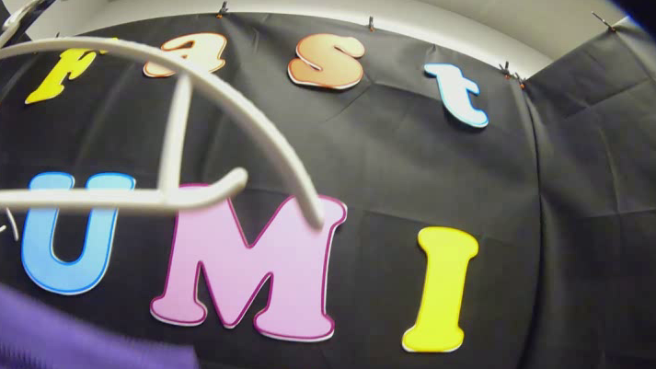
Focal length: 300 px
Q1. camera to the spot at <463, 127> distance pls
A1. 0.753 m

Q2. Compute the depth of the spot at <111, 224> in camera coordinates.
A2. 0.478 m

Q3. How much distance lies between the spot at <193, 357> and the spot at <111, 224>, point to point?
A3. 0.346 m

